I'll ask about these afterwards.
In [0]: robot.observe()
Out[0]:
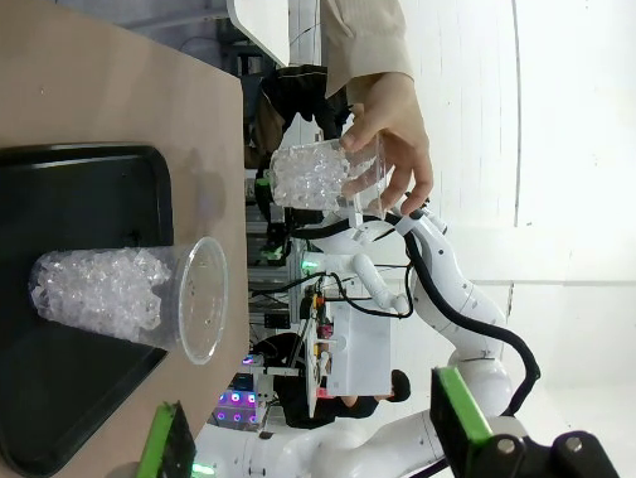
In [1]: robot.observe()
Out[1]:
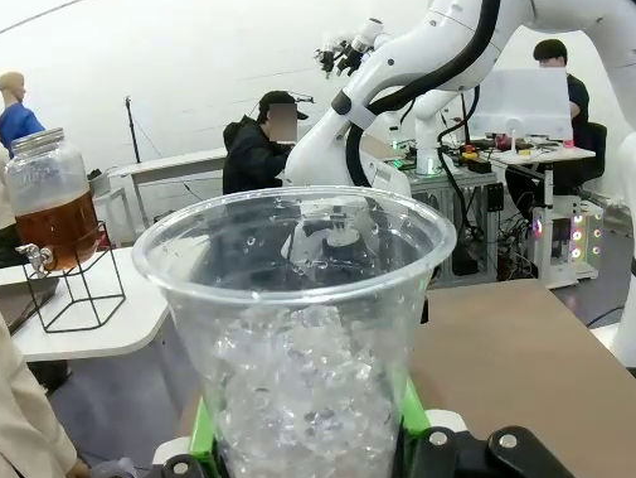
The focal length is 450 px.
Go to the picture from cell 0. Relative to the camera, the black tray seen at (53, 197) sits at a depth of 0.34 meters.
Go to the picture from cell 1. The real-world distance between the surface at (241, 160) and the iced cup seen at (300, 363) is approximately 2.20 meters.
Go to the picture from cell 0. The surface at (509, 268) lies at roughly 4.12 meters from the camera.
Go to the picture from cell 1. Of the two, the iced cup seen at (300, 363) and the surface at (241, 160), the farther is the surface at (241, 160).
